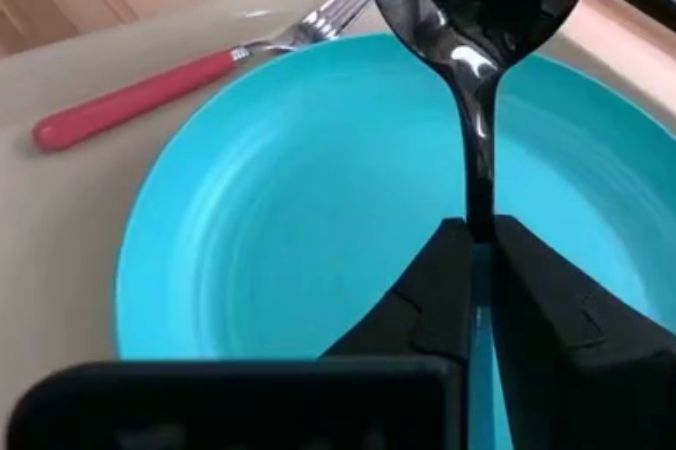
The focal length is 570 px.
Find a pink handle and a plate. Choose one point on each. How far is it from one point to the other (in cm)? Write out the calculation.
Pink handle: pixel (70, 126), depth ≈ 25.5 cm
Plate: pixel (303, 187), depth ≈ 24.8 cm
Gap across the image ≈ 11.0 cm
Depth gap = 25.5 - 24.8 = 0.7 cm
Straight-line distance = √(gap across the image² + depth gap²) = √(11.0² + 0.7²) = 11.0 cm
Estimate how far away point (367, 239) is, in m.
0.241
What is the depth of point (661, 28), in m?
0.420
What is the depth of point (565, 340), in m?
0.061
